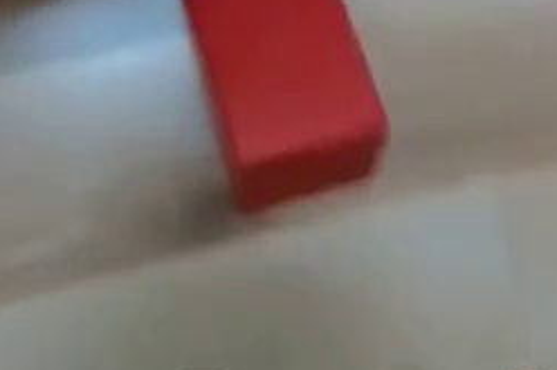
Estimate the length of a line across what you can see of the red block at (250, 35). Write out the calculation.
Real size ≈ 2.9 cm
Edges: (199, 49), (344, 10)
Size in pixels = √((344 − 199)² + (49 − 10)²) = 150 px
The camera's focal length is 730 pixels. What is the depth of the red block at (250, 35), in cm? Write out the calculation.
Distance from the camera = focal length × real size ÷ size in pixels = 730 × 2.9 ÷ 150 = 14.1 cm
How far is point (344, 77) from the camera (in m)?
0.137
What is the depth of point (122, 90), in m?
0.150
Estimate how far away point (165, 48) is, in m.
0.150
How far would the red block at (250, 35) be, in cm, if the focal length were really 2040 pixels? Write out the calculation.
Distance from the camera = focal length × real size ÷ size in pixels = 2040 × 2.9 ÷ 150 = 39.4 cm
